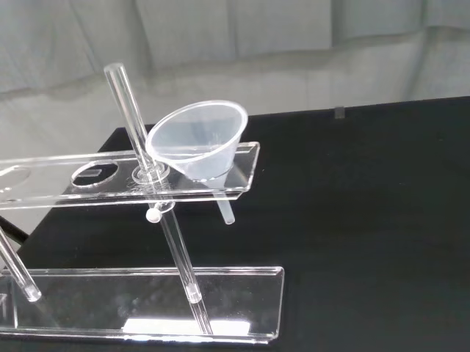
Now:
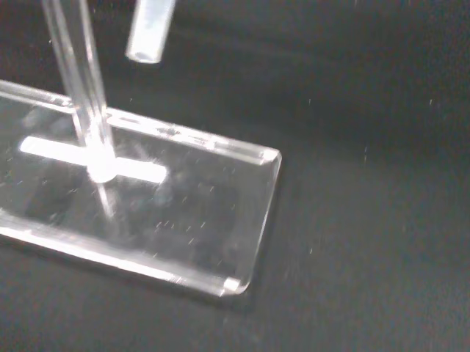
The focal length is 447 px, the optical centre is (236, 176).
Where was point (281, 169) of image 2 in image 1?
[285, 275]
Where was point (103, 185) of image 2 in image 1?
[196, 304]
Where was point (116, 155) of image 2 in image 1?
[200, 288]
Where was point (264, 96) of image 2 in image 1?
[272, 236]
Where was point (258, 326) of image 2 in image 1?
out of view
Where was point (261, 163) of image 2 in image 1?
[273, 274]
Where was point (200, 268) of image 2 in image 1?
[250, 334]
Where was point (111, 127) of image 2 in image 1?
[195, 276]
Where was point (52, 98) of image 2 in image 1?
[162, 268]
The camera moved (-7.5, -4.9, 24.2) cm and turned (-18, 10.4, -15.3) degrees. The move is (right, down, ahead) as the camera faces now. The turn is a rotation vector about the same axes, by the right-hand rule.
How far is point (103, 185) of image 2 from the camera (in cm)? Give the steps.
Same point in image 1: (196, 304)
Lens distortion: small
With the camera's turn undone = (196, 304) rotated by (18, -10.4, 15.3) degrees = (101, 138)
Shift in y = 138 − 185 = -47 px
Pixels from centre = 138 − 176 = -38 px
Depth = (focal length × move down − pixels from centre × move ahead) / shift = (447 × (-4.9) − (-38) × 24.2) / (-47) = (-2190.3 − (-919.6)) / (-47) = -1270.7 / (-47) = 27.0 cm
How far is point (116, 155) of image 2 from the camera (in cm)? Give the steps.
Same point in image 1: (200, 288)
Lens distortion: small
With the camera's turn undone = (200, 288) rotated by (18, -10.4, 15.3) degrees = (108, 123)
Shift in y = 123 − 155 = -32 px
Pixels from centre = 123 − 176 = -53 px
Depth = (focal length × move down − pixels from centre × move ahead) / shift = (447 × (-4.9) − (-53) × 24.2) / (-32) = (-2190.3 − (-1282.6)) / (-32) = -907.7 / (-32) = 28.4 cm
